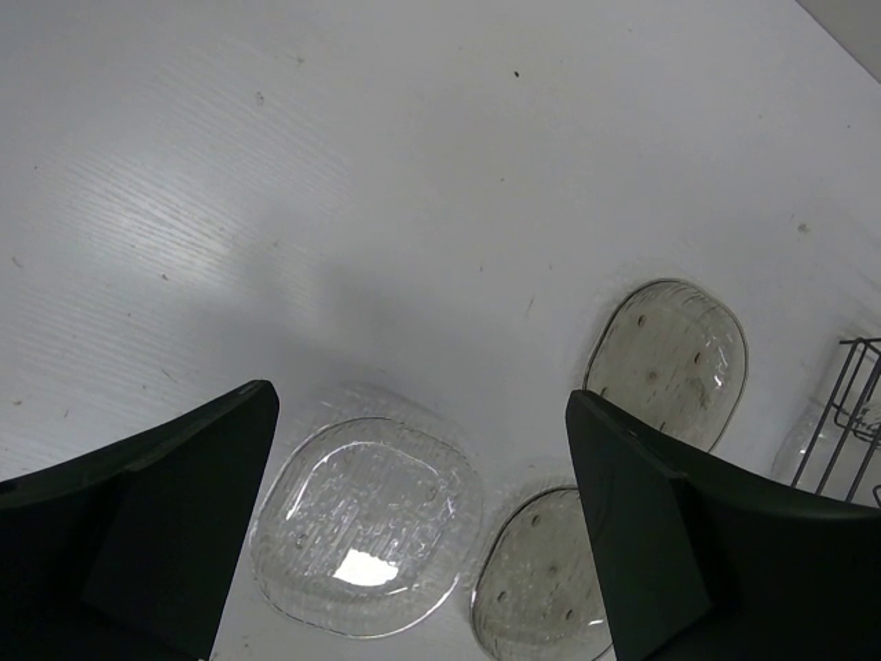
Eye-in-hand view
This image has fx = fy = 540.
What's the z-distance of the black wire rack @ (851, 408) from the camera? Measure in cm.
about 49.4 centimetres
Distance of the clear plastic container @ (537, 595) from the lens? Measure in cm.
about 41.2 centimetres
